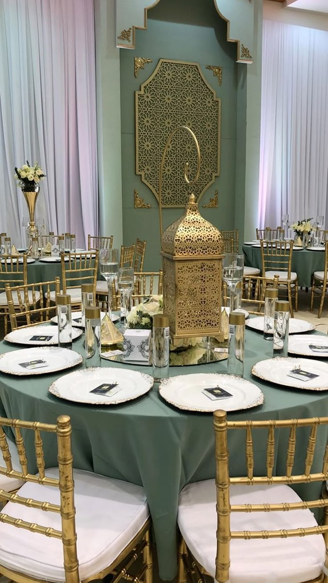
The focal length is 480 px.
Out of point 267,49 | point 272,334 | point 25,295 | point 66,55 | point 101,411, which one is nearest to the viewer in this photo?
point 101,411

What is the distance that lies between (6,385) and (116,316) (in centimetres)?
89

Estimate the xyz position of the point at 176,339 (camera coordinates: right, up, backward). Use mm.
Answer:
(49, -184, -1818)

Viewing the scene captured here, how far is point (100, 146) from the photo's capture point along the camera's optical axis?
7016mm

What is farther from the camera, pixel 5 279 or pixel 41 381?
pixel 5 279

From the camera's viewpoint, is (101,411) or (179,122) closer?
(101,411)

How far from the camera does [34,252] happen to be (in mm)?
4832

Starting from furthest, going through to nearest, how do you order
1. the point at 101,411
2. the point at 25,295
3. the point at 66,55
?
the point at 66,55 → the point at 25,295 → the point at 101,411

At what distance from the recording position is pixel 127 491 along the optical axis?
145cm

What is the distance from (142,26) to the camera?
6594 mm

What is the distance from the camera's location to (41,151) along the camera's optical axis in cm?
682

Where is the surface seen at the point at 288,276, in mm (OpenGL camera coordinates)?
(1353, 160, -5172)

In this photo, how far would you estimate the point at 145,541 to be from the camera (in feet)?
4.75

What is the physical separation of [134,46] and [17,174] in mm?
2997

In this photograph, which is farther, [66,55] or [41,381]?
[66,55]

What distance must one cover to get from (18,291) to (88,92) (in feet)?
16.2

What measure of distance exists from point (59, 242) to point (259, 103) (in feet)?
14.5

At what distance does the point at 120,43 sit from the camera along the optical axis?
6527mm

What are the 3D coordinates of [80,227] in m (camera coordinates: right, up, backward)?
(-1.29, 0.99, -7.38)

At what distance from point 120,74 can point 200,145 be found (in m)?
1.55

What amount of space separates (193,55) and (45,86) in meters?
2.32

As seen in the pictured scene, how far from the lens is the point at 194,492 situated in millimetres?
1447

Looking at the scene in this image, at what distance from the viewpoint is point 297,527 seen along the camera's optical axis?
1.31 meters
